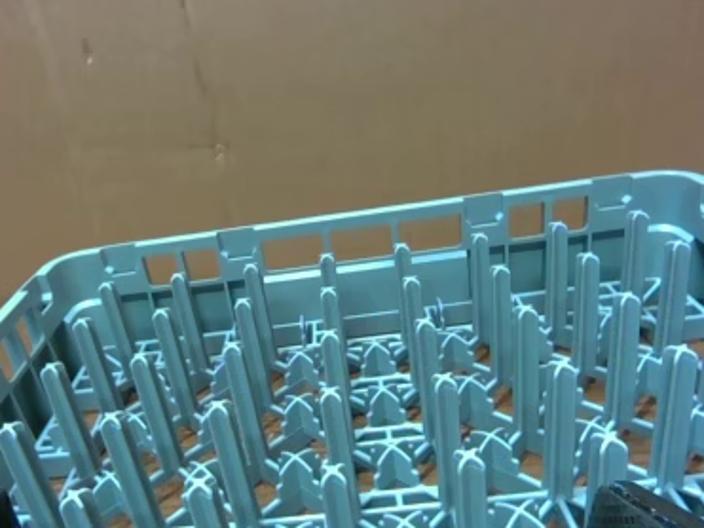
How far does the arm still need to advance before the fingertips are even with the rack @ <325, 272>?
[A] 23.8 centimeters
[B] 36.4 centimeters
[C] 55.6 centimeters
B
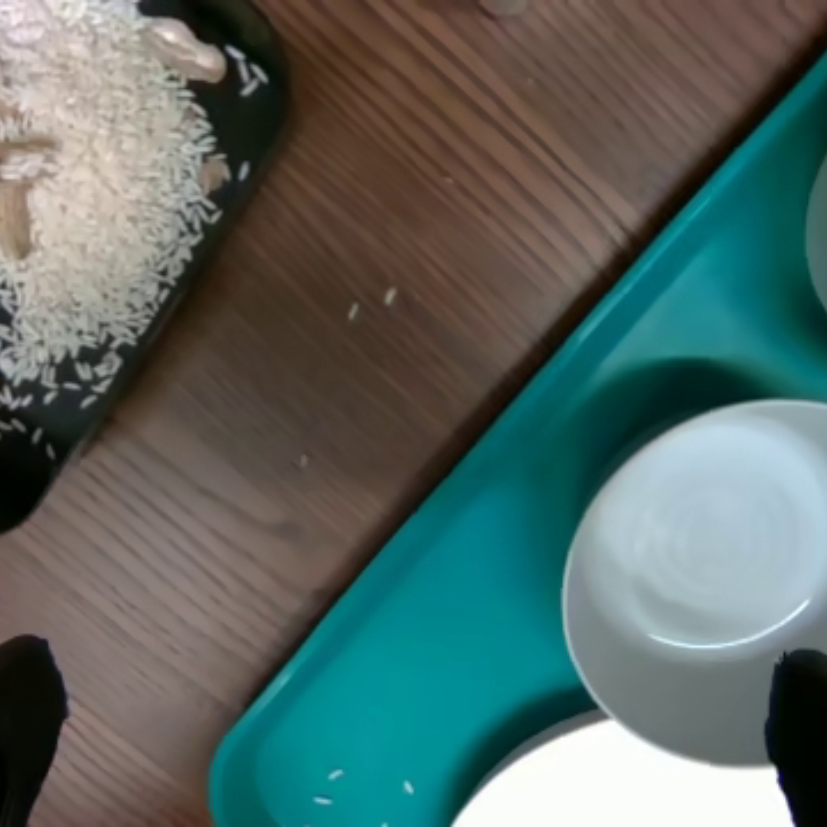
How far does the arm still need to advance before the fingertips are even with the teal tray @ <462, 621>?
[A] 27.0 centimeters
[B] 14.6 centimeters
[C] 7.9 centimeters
B
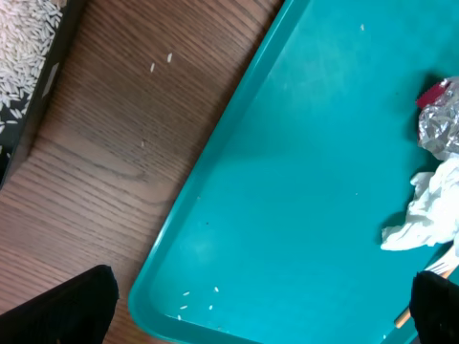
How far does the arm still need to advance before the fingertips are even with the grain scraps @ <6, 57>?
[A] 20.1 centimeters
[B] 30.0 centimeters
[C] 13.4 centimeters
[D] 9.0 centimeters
C
